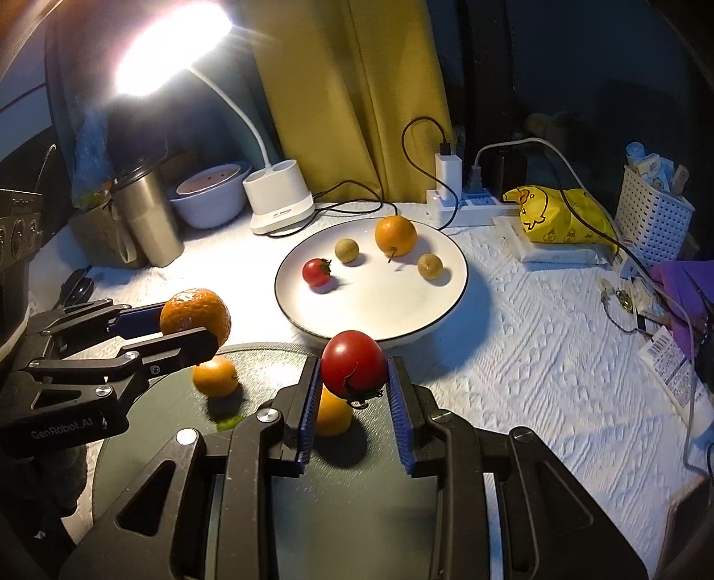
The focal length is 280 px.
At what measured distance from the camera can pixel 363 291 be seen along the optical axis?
261mm

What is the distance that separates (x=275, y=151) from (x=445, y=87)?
288mm

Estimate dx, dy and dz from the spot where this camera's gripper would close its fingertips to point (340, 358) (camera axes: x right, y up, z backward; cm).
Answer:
(-0.7, 0.9, 1.9)

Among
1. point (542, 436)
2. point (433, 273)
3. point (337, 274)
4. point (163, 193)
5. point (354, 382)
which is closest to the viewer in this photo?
point (354, 382)

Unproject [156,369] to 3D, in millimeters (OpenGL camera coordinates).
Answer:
(-91, -36, -99)

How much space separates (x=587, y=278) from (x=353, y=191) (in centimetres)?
36.7

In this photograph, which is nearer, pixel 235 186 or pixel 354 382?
pixel 354 382

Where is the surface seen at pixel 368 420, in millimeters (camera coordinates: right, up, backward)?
(10, -86, -169)

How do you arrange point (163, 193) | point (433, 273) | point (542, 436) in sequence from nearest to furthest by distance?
point (542, 436), point (433, 273), point (163, 193)

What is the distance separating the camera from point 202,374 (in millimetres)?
177

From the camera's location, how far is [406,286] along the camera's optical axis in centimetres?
25.7

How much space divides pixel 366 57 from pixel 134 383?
39.2cm

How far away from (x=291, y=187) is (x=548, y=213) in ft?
1.160

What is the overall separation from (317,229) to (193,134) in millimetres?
356

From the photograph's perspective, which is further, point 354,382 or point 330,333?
point 330,333

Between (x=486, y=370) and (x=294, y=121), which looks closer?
(x=486, y=370)

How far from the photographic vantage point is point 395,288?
25.7 centimetres

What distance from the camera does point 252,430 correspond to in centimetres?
6.9

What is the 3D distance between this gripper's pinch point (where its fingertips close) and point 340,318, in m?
0.112

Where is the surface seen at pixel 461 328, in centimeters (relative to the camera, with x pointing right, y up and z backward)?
(9.0, -3.1, -21.7)

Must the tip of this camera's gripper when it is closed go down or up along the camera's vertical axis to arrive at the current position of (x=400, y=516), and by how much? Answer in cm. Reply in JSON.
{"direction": "down", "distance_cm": 9.3}

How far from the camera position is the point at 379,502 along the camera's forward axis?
0.125 meters

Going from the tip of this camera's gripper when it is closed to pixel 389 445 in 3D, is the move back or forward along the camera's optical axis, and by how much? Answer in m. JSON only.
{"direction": "forward", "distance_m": 0.024}

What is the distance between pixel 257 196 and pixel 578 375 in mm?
456

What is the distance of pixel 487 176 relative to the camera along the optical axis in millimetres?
331

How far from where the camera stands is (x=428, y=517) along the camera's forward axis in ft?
0.371

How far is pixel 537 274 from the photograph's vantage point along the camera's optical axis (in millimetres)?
247
